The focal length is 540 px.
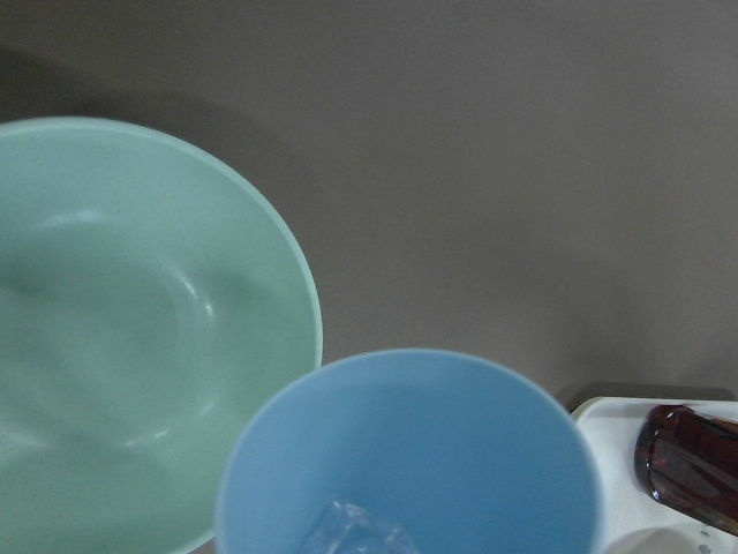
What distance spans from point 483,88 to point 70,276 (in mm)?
216

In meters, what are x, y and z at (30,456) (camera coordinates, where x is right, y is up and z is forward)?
(-0.118, -0.061, 0.186)

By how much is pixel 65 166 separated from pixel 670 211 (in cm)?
35.5

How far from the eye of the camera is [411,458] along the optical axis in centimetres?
15.7

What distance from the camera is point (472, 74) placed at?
0.280 m

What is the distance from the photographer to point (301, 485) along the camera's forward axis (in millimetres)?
146

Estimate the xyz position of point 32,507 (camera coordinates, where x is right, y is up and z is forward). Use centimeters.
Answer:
(-10.9, -7.4, 17.3)

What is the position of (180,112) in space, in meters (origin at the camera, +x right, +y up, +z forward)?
(-0.075, 0.067, 0.214)

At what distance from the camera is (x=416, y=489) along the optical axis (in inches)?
6.25

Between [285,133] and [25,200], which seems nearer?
[25,200]

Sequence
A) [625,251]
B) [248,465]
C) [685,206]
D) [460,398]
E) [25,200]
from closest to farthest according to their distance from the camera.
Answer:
[248,465], [460,398], [25,200], [625,251], [685,206]

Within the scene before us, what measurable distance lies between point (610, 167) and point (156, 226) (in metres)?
0.269

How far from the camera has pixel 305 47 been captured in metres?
0.237

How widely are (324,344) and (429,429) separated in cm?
10.1

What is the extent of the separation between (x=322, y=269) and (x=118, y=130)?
11.0 centimetres

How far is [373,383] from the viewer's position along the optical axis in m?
0.147

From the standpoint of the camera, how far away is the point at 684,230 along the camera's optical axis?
0.369 meters

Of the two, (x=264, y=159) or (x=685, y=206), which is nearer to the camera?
(x=264, y=159)

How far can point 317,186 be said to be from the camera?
0.794 ft

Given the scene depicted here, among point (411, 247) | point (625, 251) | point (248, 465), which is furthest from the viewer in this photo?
point (625, 251)

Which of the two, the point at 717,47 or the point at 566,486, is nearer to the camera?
the point at 566,486

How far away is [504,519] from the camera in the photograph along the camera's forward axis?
150 millimetres

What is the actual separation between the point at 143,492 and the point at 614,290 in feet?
0.935
